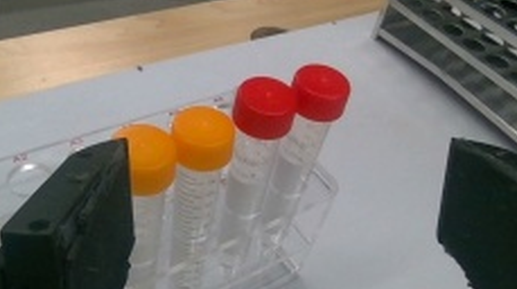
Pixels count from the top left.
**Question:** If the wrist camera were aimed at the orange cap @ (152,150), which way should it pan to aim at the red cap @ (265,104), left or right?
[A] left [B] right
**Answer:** B

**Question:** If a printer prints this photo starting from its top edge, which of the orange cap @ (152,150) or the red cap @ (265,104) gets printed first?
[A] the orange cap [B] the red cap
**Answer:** B

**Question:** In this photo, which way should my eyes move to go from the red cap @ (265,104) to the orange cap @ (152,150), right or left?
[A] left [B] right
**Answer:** A

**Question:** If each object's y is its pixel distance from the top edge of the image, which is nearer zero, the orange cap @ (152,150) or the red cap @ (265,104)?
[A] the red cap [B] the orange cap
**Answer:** A

